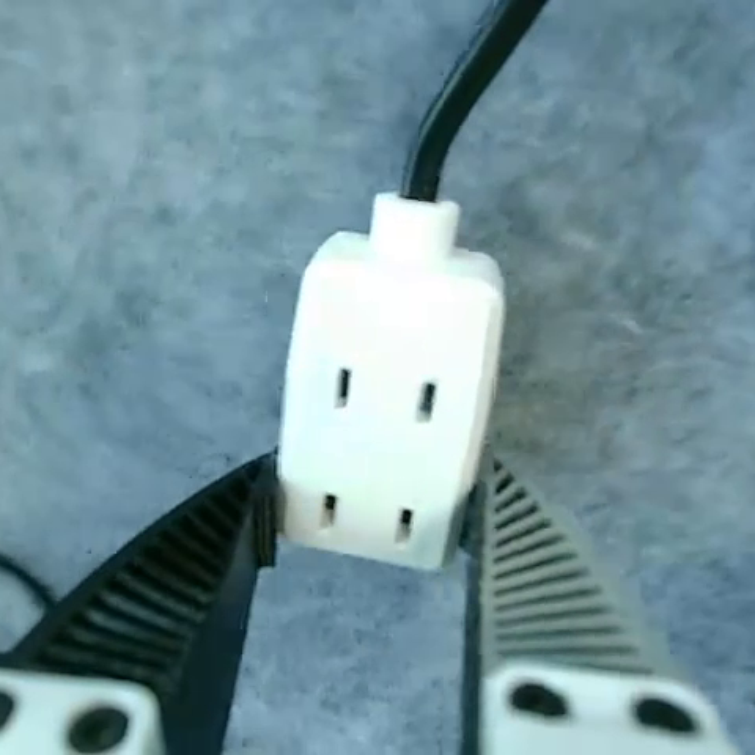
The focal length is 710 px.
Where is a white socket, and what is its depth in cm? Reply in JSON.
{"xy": [395, 379], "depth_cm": 11.2}
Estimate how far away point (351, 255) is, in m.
0.110
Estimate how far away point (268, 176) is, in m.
0.133
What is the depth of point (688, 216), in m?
0.116
